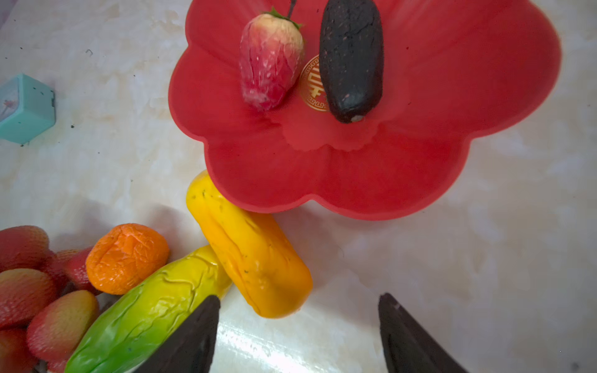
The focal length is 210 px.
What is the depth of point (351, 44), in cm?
13.9
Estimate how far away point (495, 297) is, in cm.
13.1
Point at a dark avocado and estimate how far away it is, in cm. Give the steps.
Pixel: (351, 36)
Edges: (319, 61), (383, 61)
Size in pixels = 383 − 319 = 64 px
Physical size ≈ 4.3 cm
Distance = focal length × physical size / size in pixels = 210 × 4.3 / 64 = 14.1 cm
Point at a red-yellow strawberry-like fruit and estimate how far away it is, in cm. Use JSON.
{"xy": [57, 329], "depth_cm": 13.7}
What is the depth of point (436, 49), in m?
0.16
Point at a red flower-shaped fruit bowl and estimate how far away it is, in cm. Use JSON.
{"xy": [473, 55], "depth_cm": 13.8}
